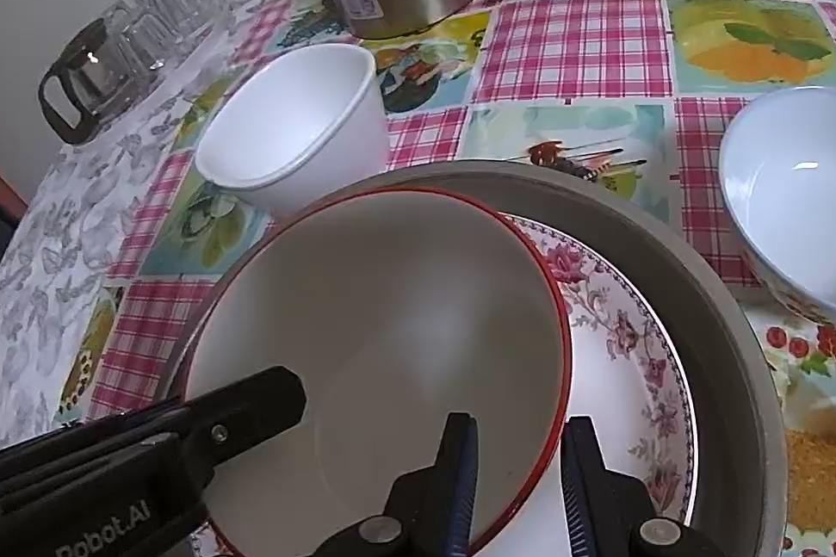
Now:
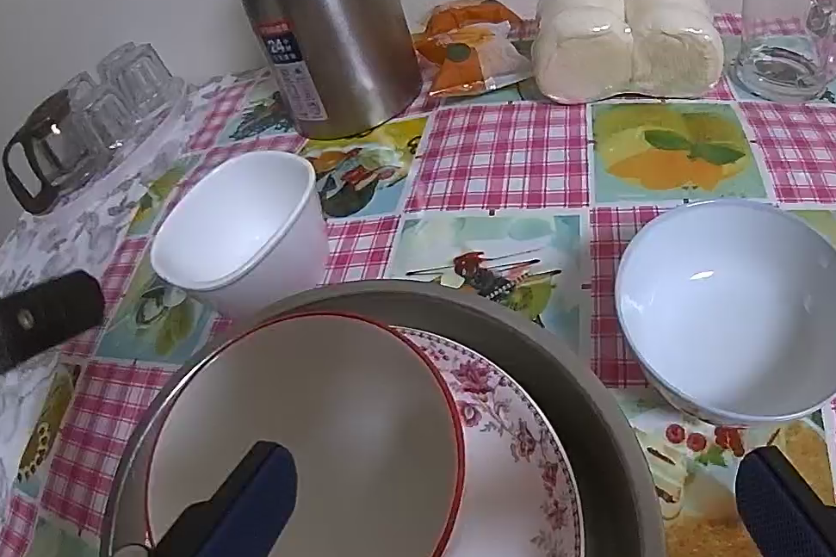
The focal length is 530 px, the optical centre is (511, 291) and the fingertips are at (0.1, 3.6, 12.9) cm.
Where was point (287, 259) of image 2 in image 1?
[345, 152]
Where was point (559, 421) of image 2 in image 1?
[664, 312]
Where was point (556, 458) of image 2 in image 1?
[663, 354]
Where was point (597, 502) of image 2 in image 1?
[704, 407]
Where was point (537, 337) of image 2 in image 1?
[637, 218]
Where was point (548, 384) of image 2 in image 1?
[650, 270]
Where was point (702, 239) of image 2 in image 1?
[803, 127]
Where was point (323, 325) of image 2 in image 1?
[395, 202]
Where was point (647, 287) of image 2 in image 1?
[748, 173]
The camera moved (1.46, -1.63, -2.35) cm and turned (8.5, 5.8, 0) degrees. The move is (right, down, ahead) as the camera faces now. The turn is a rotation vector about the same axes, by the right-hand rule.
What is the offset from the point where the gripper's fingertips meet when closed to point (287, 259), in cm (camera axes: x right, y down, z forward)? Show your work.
Same point in image 1: (345, 152)
Lens distortion: too large to triangulate
Estimated depth ~ 28.0 cm
Right of the camera ~ -12.6 cm
Down from the camera ~ -1.8 cm
Offset = (right, down, depth) - fingertips = (-12.6, -1.8, 28.0) - (0.1, 3.6, 12.9) = (-12.7, -5.4, 15.1) cm
Is that point where the fingertips would close? no
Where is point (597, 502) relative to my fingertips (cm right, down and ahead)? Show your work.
Same point in image 1: (704, 407)
Lens distortion: too large to triangulate
Estimated depth ~ 16.6 cm
Right of the camera ~ 2.9 cm
Down from the camera ~ 7.1 cm
Offset = (right, down, depth) - fingertips = (2.9, 7.1, 16.6) - (0.1, 3.6, 12.9) = (2.8, 3.5, 3.7) cm
Is that point where the fingertips would close? no
